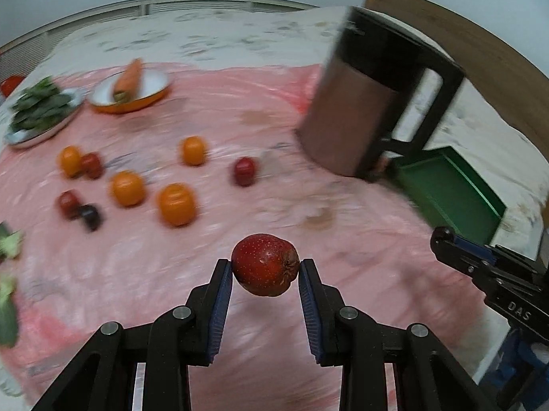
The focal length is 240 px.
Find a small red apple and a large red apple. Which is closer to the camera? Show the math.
Small red apple: pixel (245, 169), depth ≈ 27.8 cm
Large red apple: pixel (265, 262), depth ≈ 10.5 cm
Compare the depths: 10.5 < 27.8
Answer: large red apple
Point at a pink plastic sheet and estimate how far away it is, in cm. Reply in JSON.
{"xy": [265, 395], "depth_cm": 14.7}
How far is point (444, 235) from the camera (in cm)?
16.2
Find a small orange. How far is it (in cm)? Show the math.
Location: (176, 203)
Endpoints: (160, 211), (194, 197)
Size in pixels = √((194 − 160)² + (211 − 197)²) = 37 px
Real size ≈ 3.7 cm
Distance = focal length × real size ÷ size in pixels = 240 × 3.7 ÷ 37 = 24.0 cm
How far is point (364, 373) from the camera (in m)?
0.050
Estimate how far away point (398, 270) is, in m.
0.238
